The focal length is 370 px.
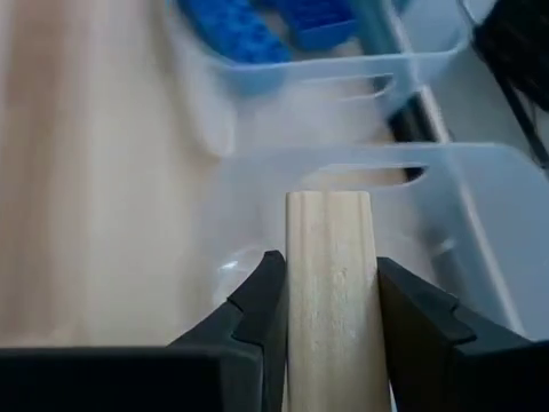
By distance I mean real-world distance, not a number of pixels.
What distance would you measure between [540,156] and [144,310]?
1775mm

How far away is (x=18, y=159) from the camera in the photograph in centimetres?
19.4

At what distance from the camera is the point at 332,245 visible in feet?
0.327

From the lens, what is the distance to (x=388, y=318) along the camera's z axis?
0.294ft

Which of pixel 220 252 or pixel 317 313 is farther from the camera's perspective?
pixel 220 252

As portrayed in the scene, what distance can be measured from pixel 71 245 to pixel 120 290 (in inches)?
1.25

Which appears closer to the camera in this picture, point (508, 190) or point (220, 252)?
point (508, 190)

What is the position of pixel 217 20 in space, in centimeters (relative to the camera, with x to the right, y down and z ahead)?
(-3.3, -10.9, 22.3)

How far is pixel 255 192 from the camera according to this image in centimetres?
21.1

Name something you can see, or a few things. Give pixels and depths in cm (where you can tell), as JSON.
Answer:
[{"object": "clear bin", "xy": [464, 218]}, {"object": "pale tan wooden block", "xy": [326, 309], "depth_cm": 9.0}]

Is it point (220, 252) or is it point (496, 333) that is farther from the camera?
point (220, 252)

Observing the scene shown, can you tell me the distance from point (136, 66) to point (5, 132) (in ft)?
0.255

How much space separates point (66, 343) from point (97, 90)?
0.135 m

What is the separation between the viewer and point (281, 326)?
0.082 m

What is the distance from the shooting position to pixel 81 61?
22.5cm

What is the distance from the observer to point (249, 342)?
2.42 inches

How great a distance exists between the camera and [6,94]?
0.679 feet

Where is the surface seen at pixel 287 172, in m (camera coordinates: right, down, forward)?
(0.008, -0.020, 0.219)
